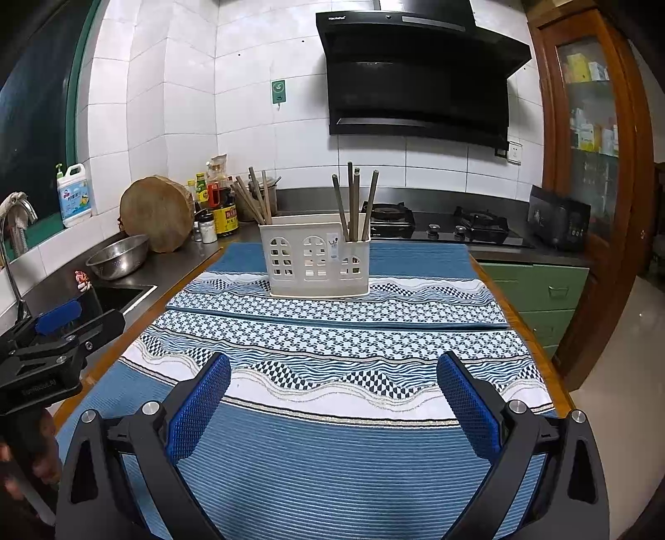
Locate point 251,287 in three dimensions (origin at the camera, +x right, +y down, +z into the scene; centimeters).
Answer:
(-16.9, 1.0, 52.6)

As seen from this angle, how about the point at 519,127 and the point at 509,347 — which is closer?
the point at 509,347

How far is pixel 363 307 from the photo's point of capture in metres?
0.44

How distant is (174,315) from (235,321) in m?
0.15

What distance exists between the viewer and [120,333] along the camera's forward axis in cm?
13.0

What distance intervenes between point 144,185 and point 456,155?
1391 mm

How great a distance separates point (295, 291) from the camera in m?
0.48

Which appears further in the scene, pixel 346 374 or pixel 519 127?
pixel 519 127

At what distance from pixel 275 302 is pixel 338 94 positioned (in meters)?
1.01

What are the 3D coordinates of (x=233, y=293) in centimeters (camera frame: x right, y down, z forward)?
(-20.1, 2.1, 50.2)

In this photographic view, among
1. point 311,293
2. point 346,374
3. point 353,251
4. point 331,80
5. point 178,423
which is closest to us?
point 178,423

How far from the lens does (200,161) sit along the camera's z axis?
1.03 metres

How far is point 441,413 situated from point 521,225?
118.6 cm

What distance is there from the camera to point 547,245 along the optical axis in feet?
2.63

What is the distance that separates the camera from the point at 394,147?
3.566 ft

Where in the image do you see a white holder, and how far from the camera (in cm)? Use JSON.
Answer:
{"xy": [317, 259], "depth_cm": 44.3}

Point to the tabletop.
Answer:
(558, 386)

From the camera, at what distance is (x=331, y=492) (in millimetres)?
180

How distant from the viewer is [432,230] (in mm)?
858
